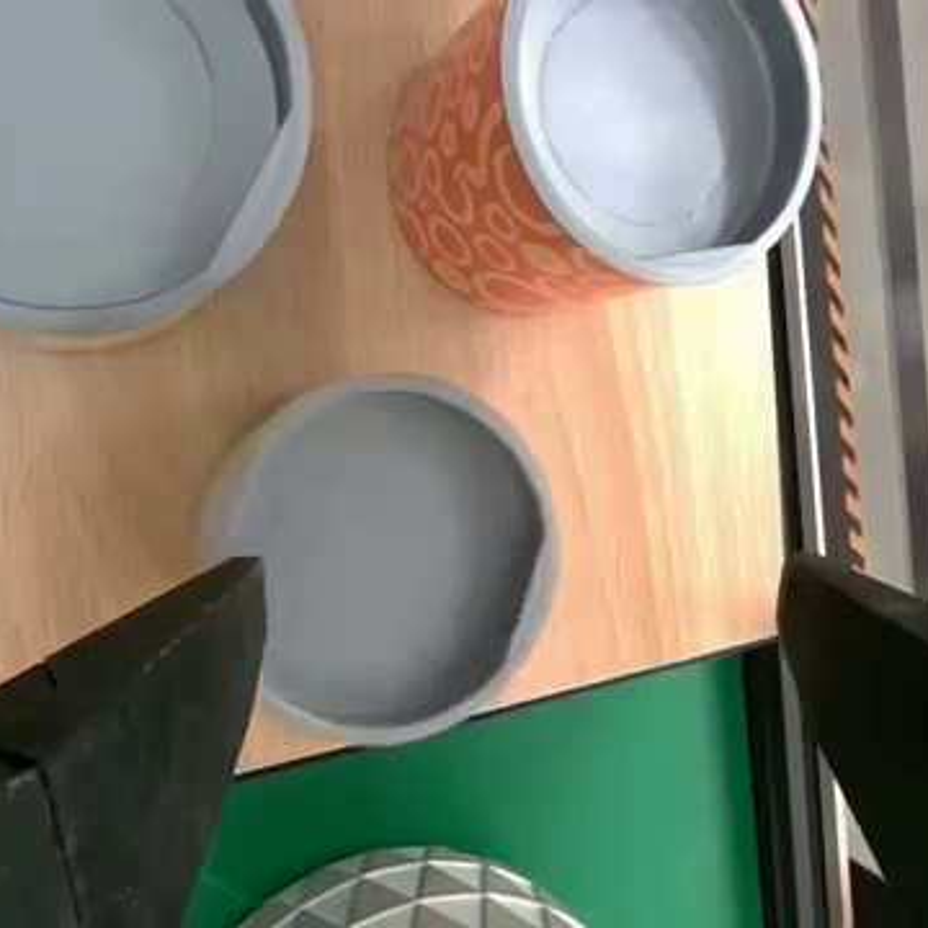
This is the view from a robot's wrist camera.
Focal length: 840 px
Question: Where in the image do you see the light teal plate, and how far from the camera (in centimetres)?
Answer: I don't see a light teal plate.

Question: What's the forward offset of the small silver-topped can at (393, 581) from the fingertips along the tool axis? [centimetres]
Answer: 3.9 centimeters

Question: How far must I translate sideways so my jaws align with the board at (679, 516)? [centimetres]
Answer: 4.4 centimeters to the right

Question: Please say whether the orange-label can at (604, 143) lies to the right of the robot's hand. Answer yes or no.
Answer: yes

